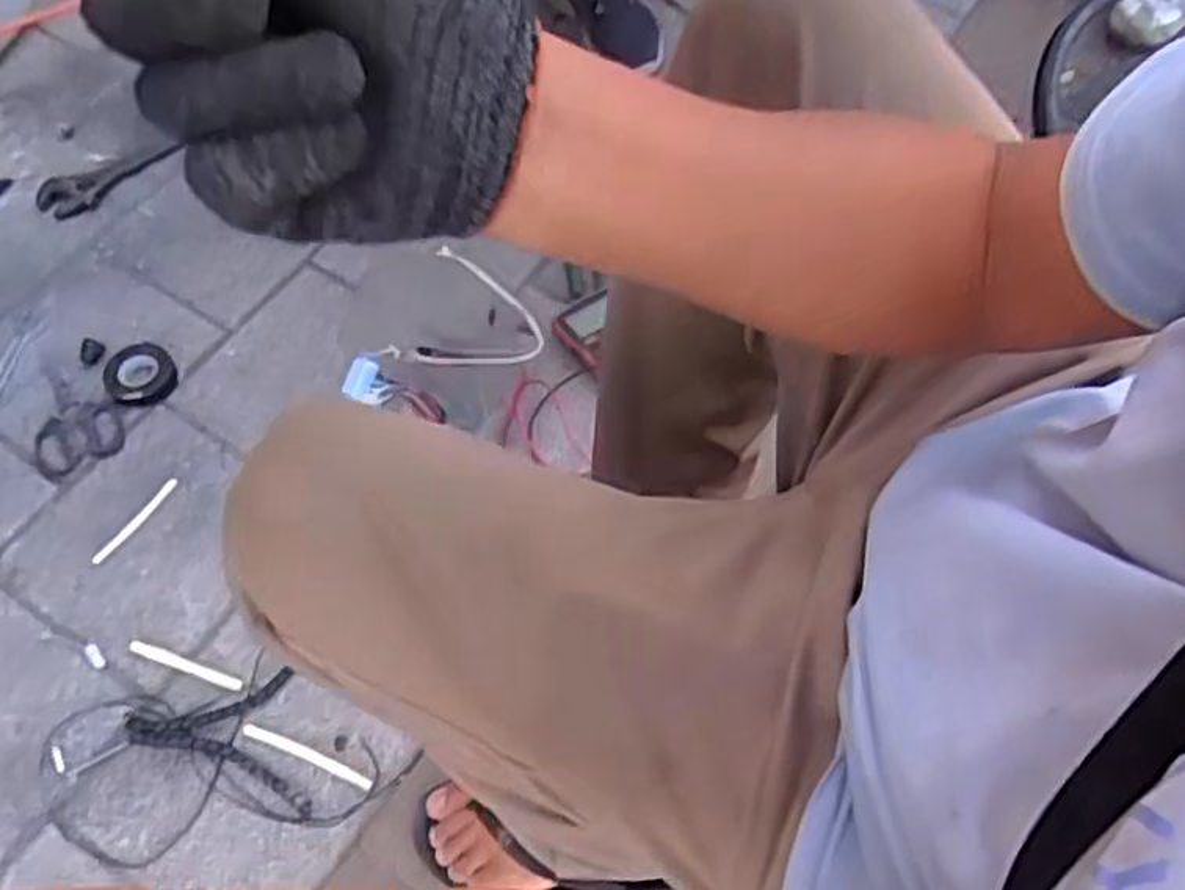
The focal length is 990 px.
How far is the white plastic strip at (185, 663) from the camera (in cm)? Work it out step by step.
Edge pixels: (129, 643), (242, 688)
Physical size ≈ 12.1 cm
Size in pixels = √((242 - 129)² + (688 - 643)²) = 122 px
Distance from the camera = focal length · physical size / size in pixels = 990 · 12.1 / 122 = 98.2 cm
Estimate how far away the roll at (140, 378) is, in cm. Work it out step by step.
Edge pixels: (102, 374), (178, 374)
Physical size ≈ 8.8 cm
Size in pixels = 178 - 102 = 76 px
Distance from the camera = focal length · physical size / size in pixels = 990 · 8.8 / 76 = 114.6 cm
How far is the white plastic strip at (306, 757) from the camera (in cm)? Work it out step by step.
Edge pixels: (242, 726), (372, 785)
Physical size ≈ 13.6 cm
Size in pixels = √((372 - 242)² + (785 - 726)²) = 143 px
Distance from the camera = focal length · physical size / size in pixels = 990 · 13.6 / 143 = 94.2 cm
